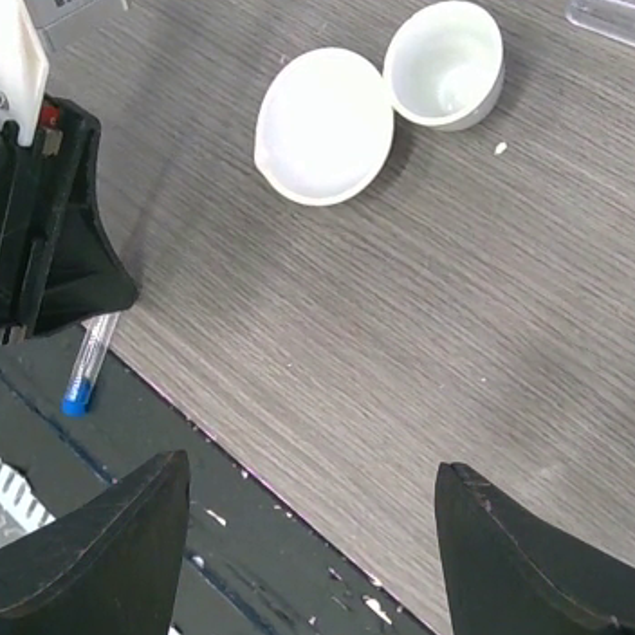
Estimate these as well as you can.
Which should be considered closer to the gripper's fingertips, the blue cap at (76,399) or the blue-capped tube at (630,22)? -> The blue-capped tube.
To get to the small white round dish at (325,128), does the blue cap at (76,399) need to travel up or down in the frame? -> Up.
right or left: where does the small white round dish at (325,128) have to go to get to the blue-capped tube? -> Right.
